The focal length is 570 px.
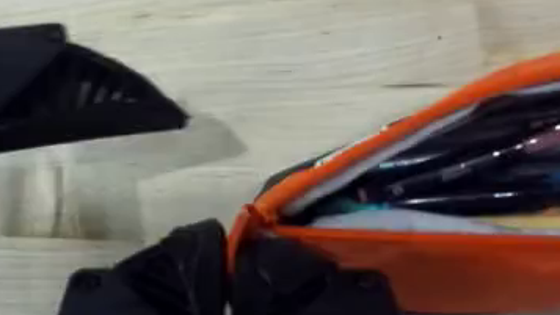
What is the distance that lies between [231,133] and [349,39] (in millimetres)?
85

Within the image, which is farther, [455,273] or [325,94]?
[325,94]

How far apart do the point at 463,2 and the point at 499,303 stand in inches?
6.62

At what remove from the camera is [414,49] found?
0.325 m

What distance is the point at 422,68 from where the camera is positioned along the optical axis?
1.055 feet

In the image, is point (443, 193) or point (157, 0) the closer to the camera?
point (443, 193)

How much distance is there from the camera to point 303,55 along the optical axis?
0.339m

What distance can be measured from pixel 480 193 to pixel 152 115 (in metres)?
0.146

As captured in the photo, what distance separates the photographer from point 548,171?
25.7 cm

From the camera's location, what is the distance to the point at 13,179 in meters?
0.359

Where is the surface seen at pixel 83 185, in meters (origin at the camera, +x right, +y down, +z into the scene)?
(-0.122, 0.017, 0.347)

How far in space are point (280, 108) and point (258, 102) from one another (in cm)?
1.4

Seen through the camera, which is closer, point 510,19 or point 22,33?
point 22,33

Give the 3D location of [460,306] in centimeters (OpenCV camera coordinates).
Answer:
(7.5, 6.3, 24.5)

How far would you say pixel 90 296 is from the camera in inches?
5.22

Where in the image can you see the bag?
(529, 220)

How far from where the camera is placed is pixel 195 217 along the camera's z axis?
326 millimetres

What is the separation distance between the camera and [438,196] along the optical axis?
0.257 metres
